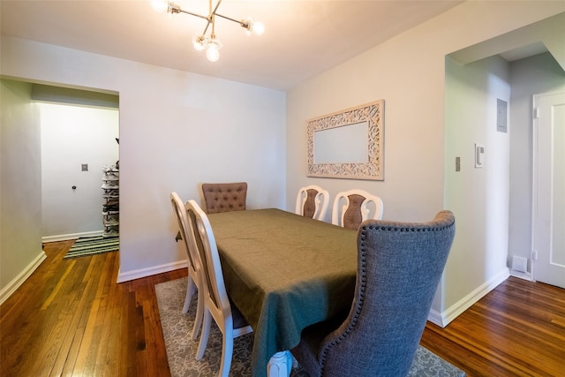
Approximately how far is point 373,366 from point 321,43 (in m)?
2.42

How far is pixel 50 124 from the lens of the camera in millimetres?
3979

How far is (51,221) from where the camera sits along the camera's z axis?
4.02m

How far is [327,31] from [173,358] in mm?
2674

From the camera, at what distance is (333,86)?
2775mm

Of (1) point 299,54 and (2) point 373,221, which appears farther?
(1) point 299,54

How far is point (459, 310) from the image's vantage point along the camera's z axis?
201 cm

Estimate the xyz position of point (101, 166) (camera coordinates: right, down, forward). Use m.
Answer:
(-3.27, -0.40, 4.36)

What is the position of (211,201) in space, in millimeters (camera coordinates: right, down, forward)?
(-839, 156, 2840)

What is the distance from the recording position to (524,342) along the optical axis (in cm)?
166

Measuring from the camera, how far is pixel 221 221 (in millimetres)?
2094

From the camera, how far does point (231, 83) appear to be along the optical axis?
3197 mm

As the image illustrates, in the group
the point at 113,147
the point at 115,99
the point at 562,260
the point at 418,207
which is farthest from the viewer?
the point at 113,147

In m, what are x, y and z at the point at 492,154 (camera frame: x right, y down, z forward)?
(2.01, -0.33, 2.30)

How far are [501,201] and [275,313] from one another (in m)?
2.84

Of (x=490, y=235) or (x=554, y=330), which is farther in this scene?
(x=490, y=235)

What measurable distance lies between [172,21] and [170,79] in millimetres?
1007

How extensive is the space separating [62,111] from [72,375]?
4319mm

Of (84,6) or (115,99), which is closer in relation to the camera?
(84,6)

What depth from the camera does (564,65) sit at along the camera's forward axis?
79.4 inches

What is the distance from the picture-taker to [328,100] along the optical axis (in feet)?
9.32

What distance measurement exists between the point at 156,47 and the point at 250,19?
1276mm

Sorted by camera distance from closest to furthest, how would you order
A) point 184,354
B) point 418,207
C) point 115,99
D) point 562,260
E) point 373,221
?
1. point 373,221
2. point 184,354
3. point 418,207
4. point 562,260
5. point 115,99
